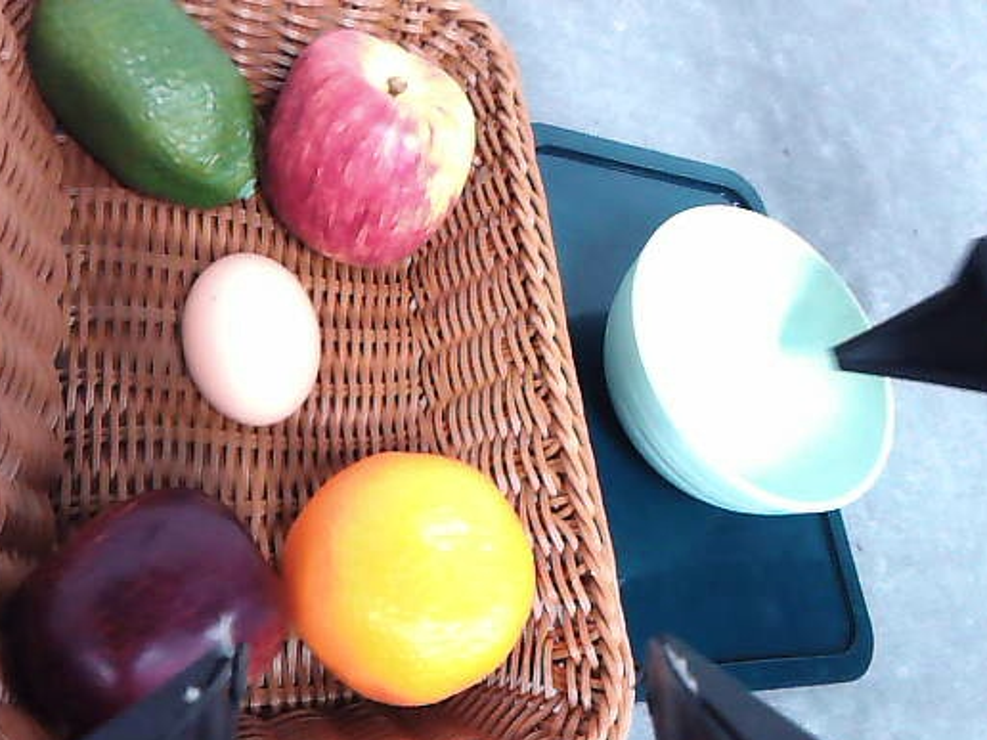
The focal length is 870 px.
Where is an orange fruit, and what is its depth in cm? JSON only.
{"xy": [406, 563], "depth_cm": 24.4}
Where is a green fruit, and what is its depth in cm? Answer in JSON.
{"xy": [131, 75], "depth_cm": 26.7}
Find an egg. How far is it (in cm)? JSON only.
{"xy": [249, 324], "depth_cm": 27.2}
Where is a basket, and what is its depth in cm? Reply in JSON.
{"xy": [58, 402], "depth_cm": 27.2}
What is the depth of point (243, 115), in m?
0.290
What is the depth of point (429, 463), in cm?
26.5
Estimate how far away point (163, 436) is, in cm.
28.7
